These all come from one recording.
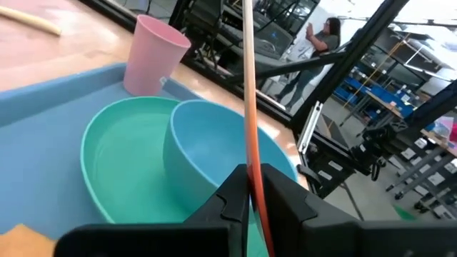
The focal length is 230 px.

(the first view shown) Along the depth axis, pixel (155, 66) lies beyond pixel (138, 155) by 8.0cm.
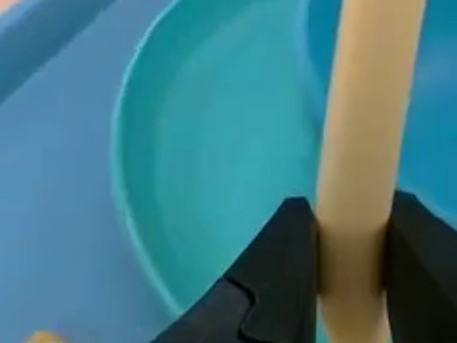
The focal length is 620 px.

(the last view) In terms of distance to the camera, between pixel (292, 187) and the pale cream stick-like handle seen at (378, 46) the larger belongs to pixel (292, 187).
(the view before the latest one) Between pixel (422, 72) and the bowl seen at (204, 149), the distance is 513.7cm.
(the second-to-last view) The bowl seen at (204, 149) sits 29.8cm from the camera.
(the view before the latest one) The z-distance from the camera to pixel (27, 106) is 22.7cm.
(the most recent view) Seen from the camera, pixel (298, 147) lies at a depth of 25.1cm.
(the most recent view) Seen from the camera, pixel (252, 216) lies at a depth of 23.2cm.
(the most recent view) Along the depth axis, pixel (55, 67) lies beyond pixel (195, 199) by 5.9cm.
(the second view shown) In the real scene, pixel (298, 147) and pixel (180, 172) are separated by 5.0cm, point to point.
